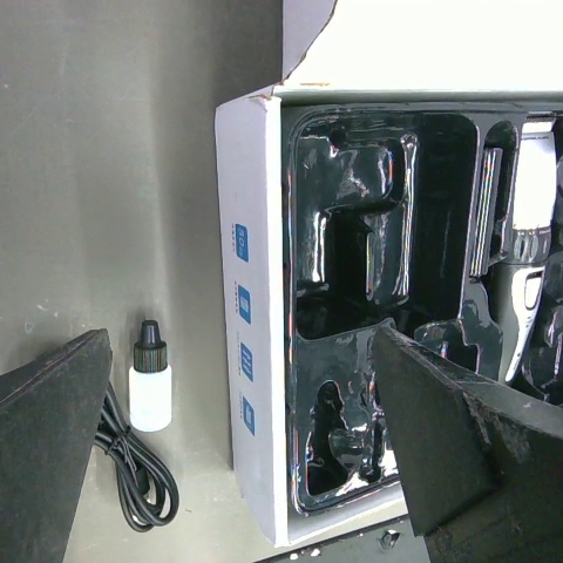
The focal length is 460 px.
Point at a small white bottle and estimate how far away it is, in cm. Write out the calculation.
Location: (151, 370)
Edge pixels: (150, 320), (150, 431)
Apparent span = 431 - 320 = 111 px
Real span ≈ 5.6 cm
Depth = focal length · real span / apparent span = 460 · 5.6 / 111 = 23.2 cm
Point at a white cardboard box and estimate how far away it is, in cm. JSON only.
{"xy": [350, 49], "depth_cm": 16.4}
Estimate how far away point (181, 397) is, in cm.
24.6
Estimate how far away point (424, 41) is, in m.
0.175
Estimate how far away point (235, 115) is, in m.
0.187
